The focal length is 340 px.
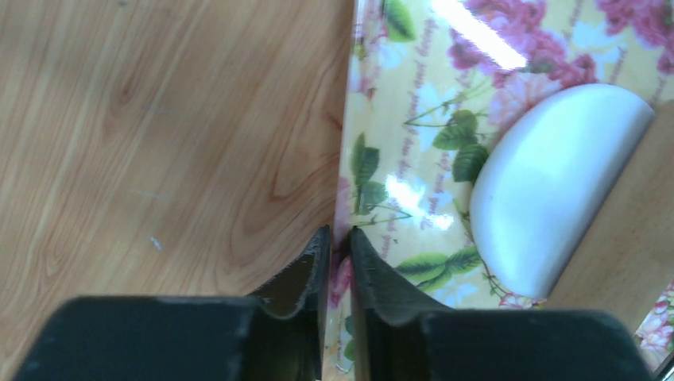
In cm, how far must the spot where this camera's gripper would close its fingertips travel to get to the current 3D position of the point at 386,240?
2.1

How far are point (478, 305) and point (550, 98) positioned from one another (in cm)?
10.2

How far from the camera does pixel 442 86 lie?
0.129 meters

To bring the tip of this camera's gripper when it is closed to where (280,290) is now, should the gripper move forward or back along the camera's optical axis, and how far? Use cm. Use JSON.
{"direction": "back", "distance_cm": 6.9}

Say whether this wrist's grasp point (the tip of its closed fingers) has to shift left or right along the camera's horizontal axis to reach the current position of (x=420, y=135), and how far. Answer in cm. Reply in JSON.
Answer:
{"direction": "right", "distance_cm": 3.2}

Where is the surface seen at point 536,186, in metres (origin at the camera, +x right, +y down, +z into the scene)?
(0.077, -0.003, 0.136)

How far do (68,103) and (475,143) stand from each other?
0.512 feet

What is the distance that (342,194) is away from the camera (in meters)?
0.143

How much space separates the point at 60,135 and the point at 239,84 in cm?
7.2

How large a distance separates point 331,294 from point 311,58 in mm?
104

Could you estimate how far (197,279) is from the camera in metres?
0.158

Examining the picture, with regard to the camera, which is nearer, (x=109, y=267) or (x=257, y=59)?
(x=257, y=59)

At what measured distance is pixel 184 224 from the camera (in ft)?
0.484

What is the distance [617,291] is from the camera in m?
0.137

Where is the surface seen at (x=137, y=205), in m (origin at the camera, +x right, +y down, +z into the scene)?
(-0.086, 0.005, 0.143)

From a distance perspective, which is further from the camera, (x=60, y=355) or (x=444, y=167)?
(x=444, y=167)

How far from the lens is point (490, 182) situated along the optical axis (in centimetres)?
13.6

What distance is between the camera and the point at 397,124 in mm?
133

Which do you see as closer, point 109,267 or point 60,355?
point 60,355

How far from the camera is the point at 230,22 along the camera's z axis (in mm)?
120

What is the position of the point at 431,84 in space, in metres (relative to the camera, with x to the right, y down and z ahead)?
(0.033, -0.041, 0.128)

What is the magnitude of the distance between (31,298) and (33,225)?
3.9cm

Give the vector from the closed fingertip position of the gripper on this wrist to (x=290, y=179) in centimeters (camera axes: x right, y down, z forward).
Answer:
(-2.0, -2.4, -0.6)

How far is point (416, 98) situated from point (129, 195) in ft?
0.400

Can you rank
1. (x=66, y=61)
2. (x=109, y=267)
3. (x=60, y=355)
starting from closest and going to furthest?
1. (x=60, y=355)
2. (x=66, y=61)
3. (x=109, y=267)

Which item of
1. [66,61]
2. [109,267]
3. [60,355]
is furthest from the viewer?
[109,267]

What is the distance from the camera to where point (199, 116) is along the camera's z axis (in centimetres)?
13.1
